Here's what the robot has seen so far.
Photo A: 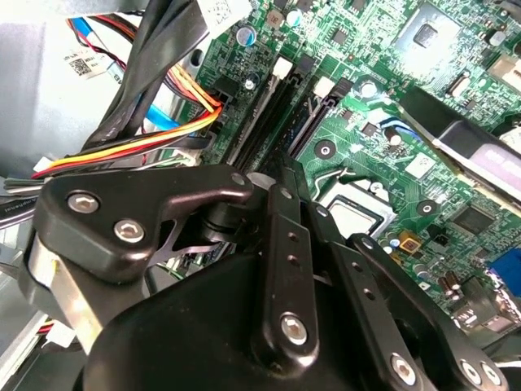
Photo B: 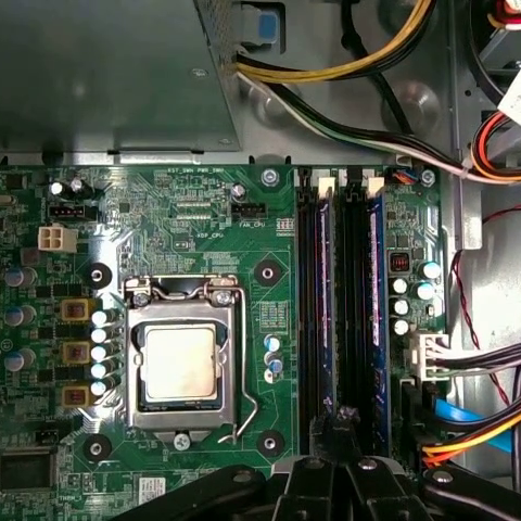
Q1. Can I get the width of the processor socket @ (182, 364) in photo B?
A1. 1.2 inches

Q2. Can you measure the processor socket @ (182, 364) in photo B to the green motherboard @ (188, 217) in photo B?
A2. 2.5 inches

